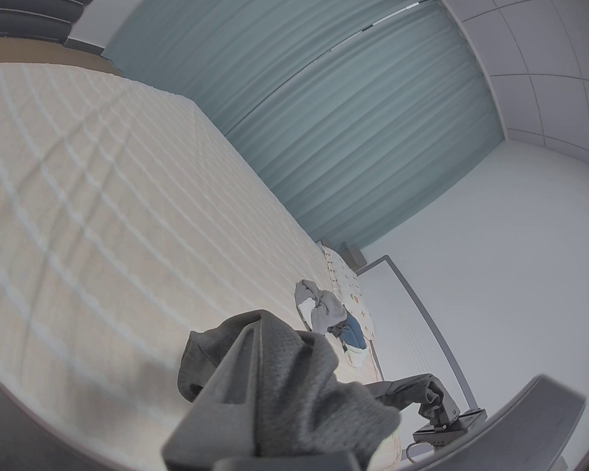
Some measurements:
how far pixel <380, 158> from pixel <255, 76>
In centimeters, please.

About 125.8 cm

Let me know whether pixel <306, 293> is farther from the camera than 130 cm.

No

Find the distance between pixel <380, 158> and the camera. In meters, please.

About 1.636 m

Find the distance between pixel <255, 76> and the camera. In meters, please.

About 1.245 m

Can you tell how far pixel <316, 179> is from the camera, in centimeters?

About 169.3 cm

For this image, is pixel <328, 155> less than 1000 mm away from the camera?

No

